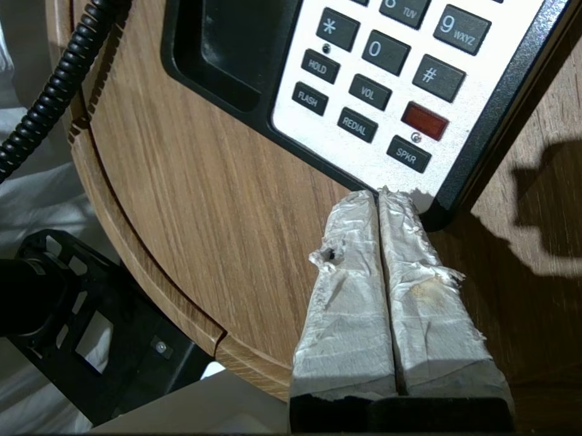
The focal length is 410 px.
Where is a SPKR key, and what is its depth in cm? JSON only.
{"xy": [408, 154], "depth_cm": 14.3}
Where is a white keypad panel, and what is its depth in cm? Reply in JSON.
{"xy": [377, 164], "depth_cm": 15.1}
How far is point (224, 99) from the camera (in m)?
0.18
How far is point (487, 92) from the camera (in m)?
0.12
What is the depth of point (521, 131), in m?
0.16
